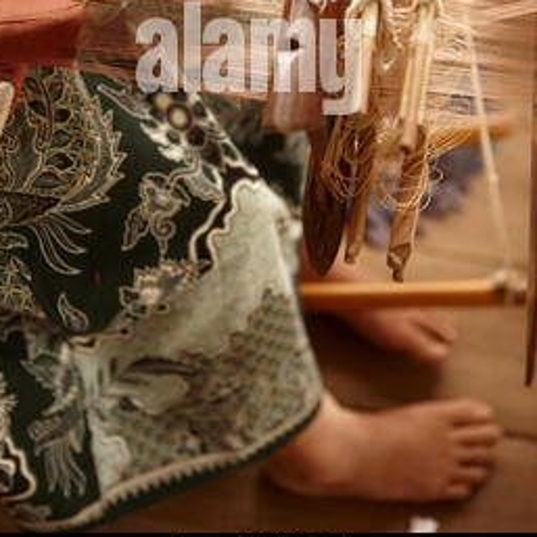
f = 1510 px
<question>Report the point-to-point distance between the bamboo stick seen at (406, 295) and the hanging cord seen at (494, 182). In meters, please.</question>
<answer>0.20</answer>
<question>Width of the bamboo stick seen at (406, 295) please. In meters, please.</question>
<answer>0.02</answer>
